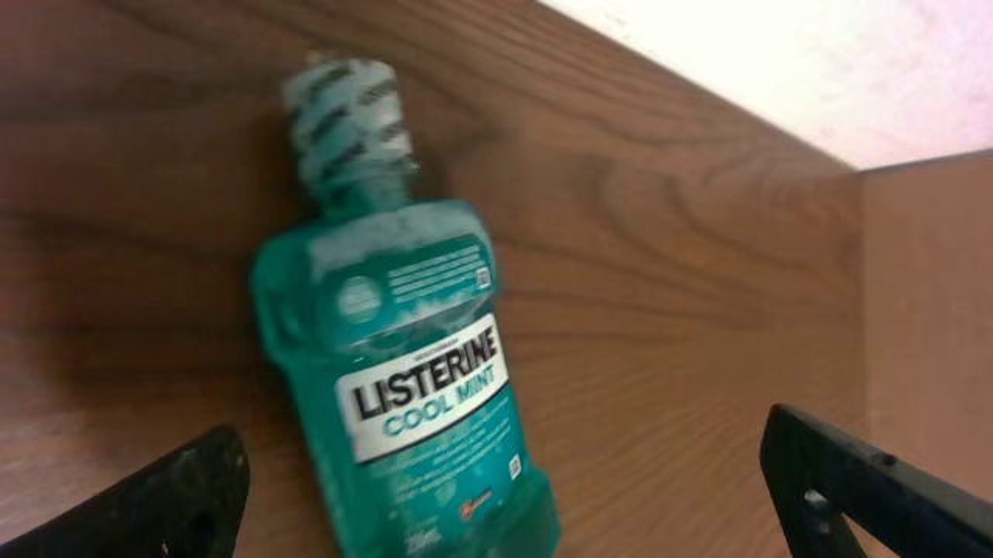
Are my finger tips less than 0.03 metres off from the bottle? Nope.
